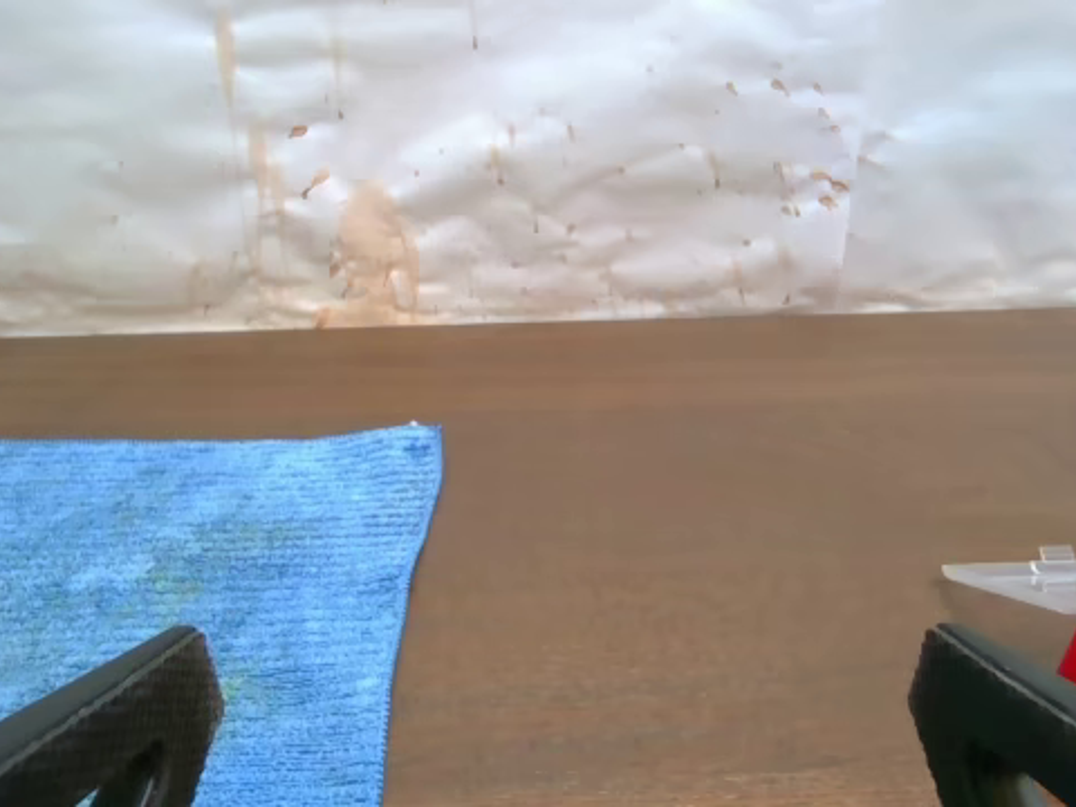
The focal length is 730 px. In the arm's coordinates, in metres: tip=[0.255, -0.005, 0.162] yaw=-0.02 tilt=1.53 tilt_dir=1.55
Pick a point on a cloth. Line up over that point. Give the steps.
Cloth: at (81, 541)
Spot straight below the gripper: below the picture
Gap right in the picture: about -0.257 m
Gap up in the picture: about 0.212 m
Picture right, in the arm's axes = (cos(yaw), sin(yaw)) = (cos(-0.02), sin(-0.02)) = (1.000, -0.020)
Picture up, in the arm's axes = (-sin(yaw), cos(yaw)) = (0.020, 1.000)
Move = gap right * picture right + gap up * picture up = -0.257 * (1.000, -0.020) + 0.212 * (0.020, 1.000) = (-0.253, 0.217) m
New position = tip + move = (0.255, -0.005) + (-0.253, 0.217) = (0.002, 0.212) m
Distance to move = sqrt((-0.253)^2 + 0.217^2) = 0.333 m
Lined up before the move (within 0.02 m)? 0.333 >= 0.02, so no
